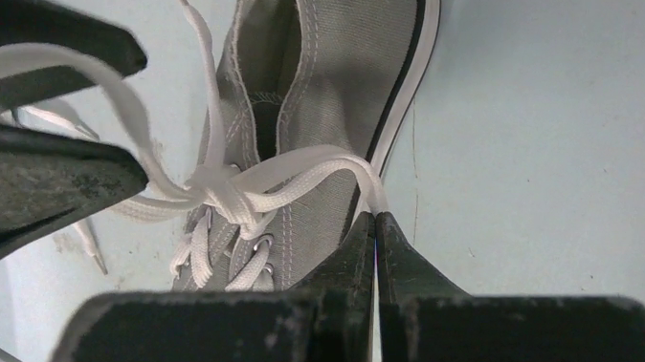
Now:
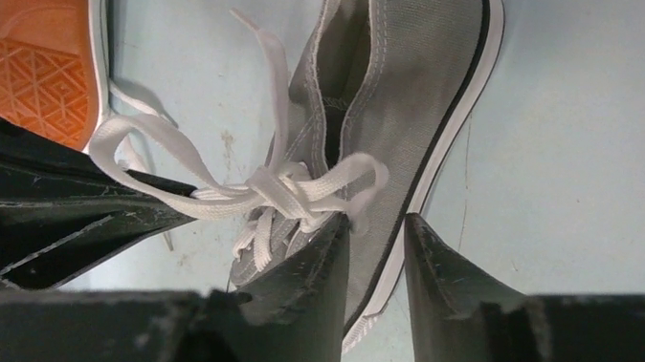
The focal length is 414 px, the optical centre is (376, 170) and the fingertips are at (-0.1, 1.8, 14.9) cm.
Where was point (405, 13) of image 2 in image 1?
out of view
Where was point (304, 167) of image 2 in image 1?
[237, 170]
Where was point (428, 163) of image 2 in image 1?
[374, 155]
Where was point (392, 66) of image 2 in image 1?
[327, 53]
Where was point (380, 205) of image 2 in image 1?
[327, 204]
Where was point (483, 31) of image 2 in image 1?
[420, 10]
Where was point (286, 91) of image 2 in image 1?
[215, 79]
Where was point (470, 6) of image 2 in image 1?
out of view
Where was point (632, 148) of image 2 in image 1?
[576, 122]
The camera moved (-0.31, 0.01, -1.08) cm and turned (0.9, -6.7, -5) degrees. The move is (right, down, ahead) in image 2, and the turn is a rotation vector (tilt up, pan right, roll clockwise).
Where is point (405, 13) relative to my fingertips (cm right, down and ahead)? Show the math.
Match in image 1: out of view, so can't triangulate
Estimated depth: about 14.5 cm
Right of the camera = (x - centre x) * depth / focal length = (405 - 376) * 14.5 / 414 = 1.0 cm
Down from the camera = (y - centre y) * depth / focal length = (13 - 170) * 14.5 / 414 = -5.5 cm
From the fingertips = (right, down, depth) - fingertips = (1.0, -5.5, 14.5) - (-0.1, 1.8, 14.9) = (1.1, -7.3, -0.4) cm
Between the fingers? no
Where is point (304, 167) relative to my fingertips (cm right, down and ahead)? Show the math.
Match in image 1: (237, 170)
Lens distortion: small
Without the rotation = (237, 170) rotated by (-0.9, 6.7, 5) degrees = (289, 167)
Parallax in x = 289 - 304 = -15 px
Pixels from centre = 289 - 376 = -87 px
Depth = (focal length * move right - pixels from centre * move ahead) / parallax = (414 * (-0.31) - (-87) * (-1.08)) / (-15) = (-128.34 - 93.96) / (-15) = -222.3 / (-15) = 14.8 cm
Right of the camera = (x - centre x) * depth / focal length = (304 - 376) * 14.8 / 414 = -2.6 cm
Down from the camera = (y - centre y) * depth / focal length = (167 - 170) * 14.8 / 414 = -0.1 cm
From the fingertips = (right, down, depth) - fingertips = (-2.6, -0.1, 14.8) - (-0.1, 1.8, 14.9) = (-2.5, -1.9, -0.1) cm
Between the fingers? maybe
